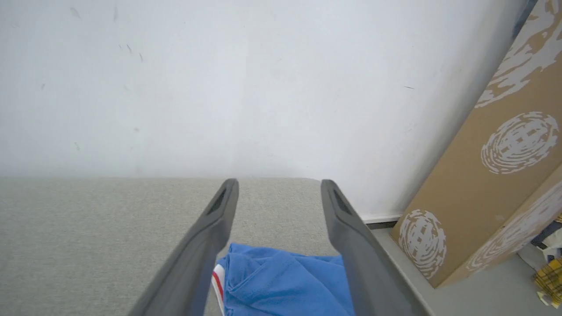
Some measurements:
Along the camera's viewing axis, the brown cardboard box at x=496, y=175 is 0.551 m out.
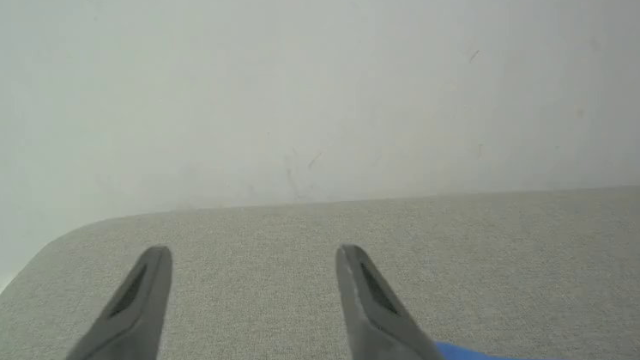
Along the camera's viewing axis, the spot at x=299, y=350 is 0.272 m out.
